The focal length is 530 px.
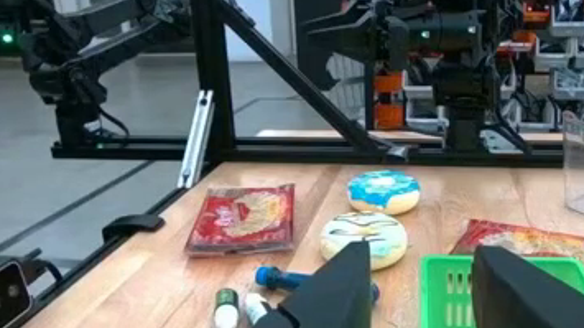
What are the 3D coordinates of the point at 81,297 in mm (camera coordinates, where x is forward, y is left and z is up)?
(464, 173, -111)

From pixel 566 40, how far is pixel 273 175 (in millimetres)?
2077

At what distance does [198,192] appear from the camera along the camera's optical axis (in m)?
0.696

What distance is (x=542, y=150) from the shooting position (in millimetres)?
712

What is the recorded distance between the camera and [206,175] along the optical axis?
0.772 metres

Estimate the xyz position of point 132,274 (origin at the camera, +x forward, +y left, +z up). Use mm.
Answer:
(494, 140, -99)

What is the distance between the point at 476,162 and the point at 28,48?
0.639 metres

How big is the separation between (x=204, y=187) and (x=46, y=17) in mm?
345

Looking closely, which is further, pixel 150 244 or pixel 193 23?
pixel 193 23

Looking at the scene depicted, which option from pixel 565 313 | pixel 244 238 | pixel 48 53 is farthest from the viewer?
pixel 48 53

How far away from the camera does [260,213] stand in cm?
57.9

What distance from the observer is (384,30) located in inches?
22.02

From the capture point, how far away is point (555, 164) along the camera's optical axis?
2.258 feet

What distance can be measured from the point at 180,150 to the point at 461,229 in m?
0.457

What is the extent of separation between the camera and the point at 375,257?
0.453m

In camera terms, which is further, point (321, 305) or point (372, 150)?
point (372, 150)

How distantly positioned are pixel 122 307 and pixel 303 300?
40.3cm

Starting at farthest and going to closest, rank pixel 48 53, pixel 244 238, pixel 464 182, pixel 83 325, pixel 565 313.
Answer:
pixel 48 53
pixel 464 182
pixel 244 238
pixel 83 325
pixel 565 313

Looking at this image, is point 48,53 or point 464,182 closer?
point 464,182

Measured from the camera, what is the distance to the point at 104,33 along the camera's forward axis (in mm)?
890

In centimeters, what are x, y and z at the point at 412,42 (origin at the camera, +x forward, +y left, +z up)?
(58.6, -13.7, 13.8)

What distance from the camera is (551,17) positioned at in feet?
7.301

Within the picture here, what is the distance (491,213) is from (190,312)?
0.331 meters
